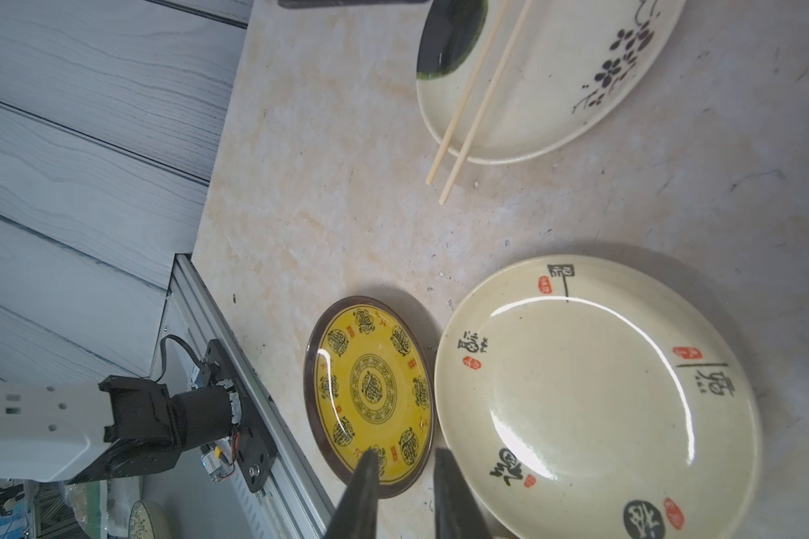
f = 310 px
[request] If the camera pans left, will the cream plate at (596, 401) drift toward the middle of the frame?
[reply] no
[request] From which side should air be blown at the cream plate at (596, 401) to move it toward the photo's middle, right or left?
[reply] right
